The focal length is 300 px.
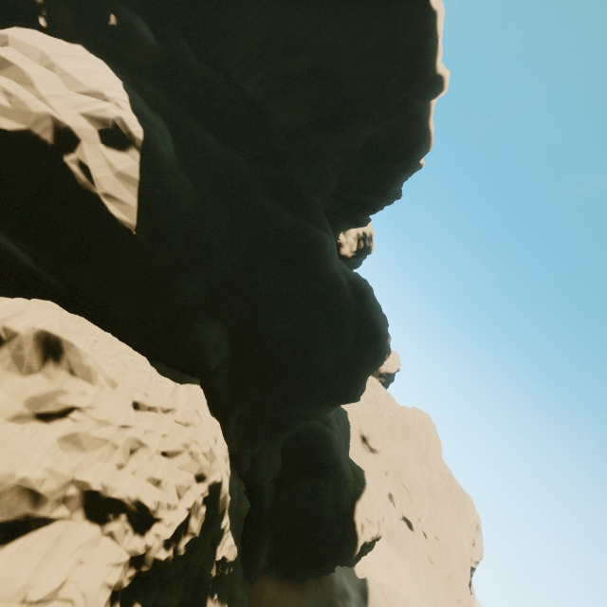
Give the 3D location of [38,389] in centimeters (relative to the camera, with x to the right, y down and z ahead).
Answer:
(-839, 272, 961)

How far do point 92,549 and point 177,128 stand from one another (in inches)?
925

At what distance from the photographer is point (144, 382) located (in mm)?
13492

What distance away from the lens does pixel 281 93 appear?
25.5 metres

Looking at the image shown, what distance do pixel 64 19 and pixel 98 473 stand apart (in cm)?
2171

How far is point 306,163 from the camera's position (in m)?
28.7

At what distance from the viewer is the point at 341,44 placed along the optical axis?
23.0 meters

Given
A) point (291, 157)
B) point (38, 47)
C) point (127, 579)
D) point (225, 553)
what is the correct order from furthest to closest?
point (291, 157)
point (225, 553)
point (38, 47)
point (127, 579)

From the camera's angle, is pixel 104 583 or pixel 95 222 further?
pixel 95 222

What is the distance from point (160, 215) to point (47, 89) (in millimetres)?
7030

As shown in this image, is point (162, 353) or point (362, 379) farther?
point (362, 379)

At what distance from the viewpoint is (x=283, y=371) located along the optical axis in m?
25.5

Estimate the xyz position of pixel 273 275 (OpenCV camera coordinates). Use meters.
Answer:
(-2.80, -2.62, 28.41)

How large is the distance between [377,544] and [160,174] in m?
66.7

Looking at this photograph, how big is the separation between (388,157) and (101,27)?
27.9m

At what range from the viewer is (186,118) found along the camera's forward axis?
22.2 metres

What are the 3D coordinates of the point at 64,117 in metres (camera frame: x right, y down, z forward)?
(-11.04, -8.63, 14.05)

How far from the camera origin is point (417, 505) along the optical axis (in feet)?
205

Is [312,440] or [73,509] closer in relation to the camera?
[73,509]

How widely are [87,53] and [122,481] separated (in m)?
21.4

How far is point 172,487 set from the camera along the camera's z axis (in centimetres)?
1238

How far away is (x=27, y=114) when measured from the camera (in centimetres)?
1323

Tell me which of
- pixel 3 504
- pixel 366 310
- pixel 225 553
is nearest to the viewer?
pixel 3 504
